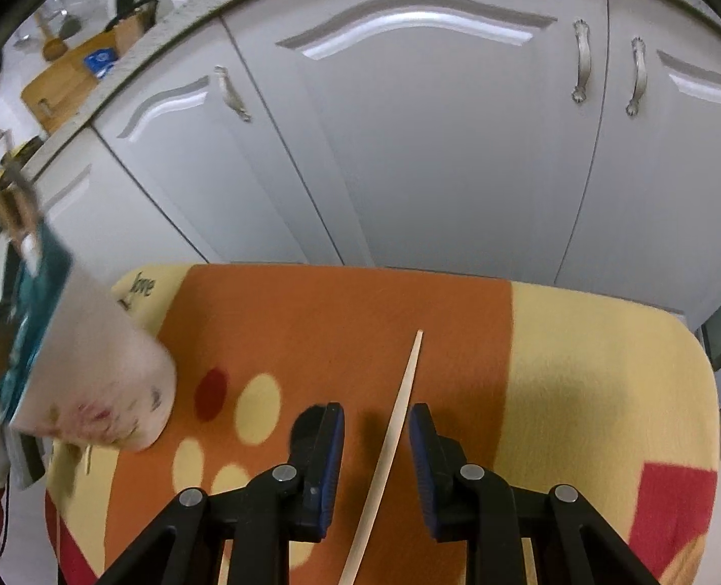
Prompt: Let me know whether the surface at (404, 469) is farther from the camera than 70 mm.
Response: yes

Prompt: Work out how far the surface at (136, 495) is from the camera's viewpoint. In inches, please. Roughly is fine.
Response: Along the camera's viewing axis, the surface at (136, 495) is 6 in out.

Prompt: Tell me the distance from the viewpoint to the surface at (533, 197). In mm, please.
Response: The depth of the surface at (533, 197) is 390 mm.

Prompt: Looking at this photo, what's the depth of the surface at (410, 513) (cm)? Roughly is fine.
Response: Seen from the camera, the surface at (410, 513) lies at a depth of 11 cm.

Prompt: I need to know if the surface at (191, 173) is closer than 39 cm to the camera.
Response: no

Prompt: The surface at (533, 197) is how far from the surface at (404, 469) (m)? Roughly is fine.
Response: Taking depth into account, the surface at (404, 469) and the surface at (533, 197) are 0.42 m apart.

